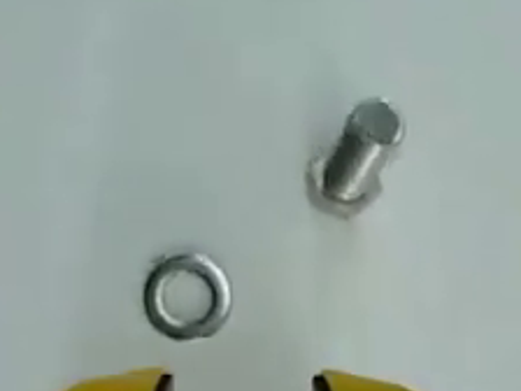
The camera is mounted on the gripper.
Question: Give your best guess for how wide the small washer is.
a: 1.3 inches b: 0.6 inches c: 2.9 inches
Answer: a

